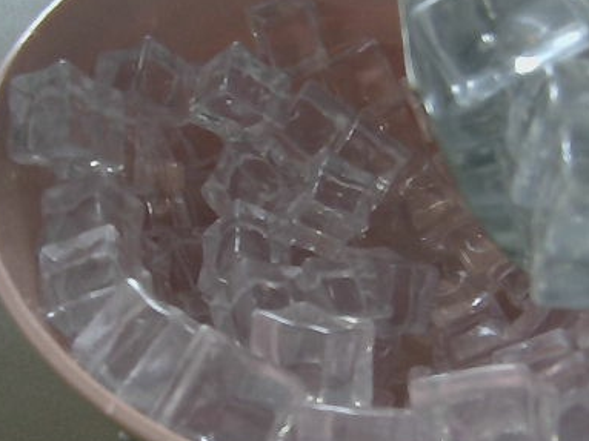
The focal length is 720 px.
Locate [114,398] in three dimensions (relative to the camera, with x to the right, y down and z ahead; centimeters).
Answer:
(-3.2, 3.1, 12.2)

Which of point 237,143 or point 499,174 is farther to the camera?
point 237,143

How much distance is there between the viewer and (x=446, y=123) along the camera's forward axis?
0.15m

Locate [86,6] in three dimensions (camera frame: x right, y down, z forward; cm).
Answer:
(-5.9, -6.0, 20.3)

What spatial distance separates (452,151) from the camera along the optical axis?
147mm

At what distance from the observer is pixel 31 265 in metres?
0.16

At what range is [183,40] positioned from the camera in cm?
22.9

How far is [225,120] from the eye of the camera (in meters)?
0.22

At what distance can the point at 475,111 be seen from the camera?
14.5 cm

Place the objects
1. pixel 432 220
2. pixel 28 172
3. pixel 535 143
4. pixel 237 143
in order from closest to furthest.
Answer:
pixel 535 143
pixel 28 172
pixel 237 143
pixel 432 220

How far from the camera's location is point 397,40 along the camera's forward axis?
257 millimetres

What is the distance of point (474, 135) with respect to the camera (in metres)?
0.14

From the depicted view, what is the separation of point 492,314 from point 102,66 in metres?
0.14

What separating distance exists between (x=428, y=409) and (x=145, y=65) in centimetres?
13.3

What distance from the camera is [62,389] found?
230mm

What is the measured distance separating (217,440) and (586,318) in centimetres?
8.2

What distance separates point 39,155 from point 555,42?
0.12 meters

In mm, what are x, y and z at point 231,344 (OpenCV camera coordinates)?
(-13, 25, 140)

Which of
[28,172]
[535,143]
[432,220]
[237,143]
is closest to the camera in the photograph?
[535,143]

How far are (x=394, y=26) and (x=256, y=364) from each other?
0.15m

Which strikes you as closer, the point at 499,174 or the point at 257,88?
the point at 499,174

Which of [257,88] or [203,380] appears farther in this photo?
[257,88]
